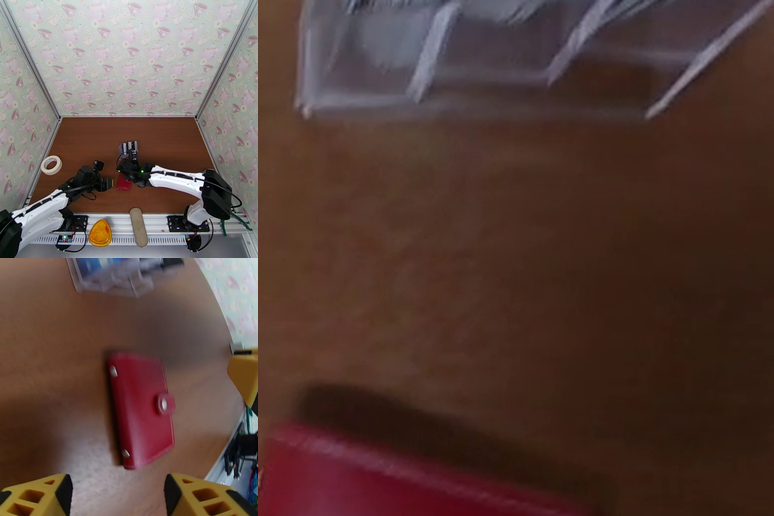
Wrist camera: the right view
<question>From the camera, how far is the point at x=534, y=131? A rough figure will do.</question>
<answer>20 cm.</answer>
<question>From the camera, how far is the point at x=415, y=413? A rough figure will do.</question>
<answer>19 cm.</answer>
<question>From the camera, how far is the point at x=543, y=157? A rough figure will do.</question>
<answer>20 cm.</answer>
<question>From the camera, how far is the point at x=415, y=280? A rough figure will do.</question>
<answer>20 cm.</answer>
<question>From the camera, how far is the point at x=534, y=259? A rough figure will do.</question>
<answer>20 cm.</answer>
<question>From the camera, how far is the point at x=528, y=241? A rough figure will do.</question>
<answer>20 cm.</answer>
